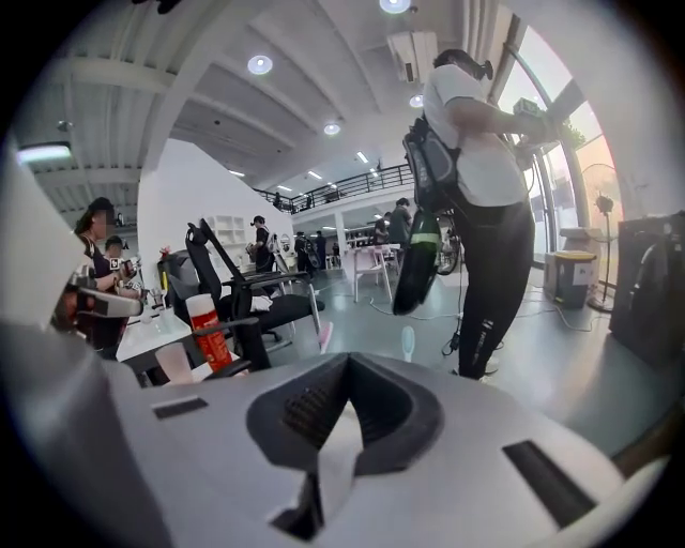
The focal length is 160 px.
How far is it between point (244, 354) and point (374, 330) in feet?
4.389

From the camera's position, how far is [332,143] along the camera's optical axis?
16.595 feet

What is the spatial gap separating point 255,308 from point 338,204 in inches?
234.06

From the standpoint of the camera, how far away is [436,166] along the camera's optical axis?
0.446 m

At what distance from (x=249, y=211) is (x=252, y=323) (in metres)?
4.433

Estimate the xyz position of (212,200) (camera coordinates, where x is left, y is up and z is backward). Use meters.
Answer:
(2.842, 1.498, -2.606)

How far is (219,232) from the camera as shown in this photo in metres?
2.788

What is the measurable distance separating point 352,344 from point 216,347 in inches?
43.19

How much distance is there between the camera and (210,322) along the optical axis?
273mm

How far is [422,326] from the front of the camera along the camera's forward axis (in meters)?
1.337

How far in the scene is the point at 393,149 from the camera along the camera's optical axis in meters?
4.926

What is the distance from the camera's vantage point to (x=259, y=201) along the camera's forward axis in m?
3.907

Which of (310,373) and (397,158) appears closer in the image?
(310,373)

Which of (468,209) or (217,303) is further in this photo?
(217,303)

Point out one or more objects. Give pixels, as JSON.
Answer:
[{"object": "window", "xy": [584, 162]}]

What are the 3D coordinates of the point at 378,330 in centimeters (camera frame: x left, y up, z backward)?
(-26.9, -52.7, -141.5)

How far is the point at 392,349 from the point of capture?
3.585 ft
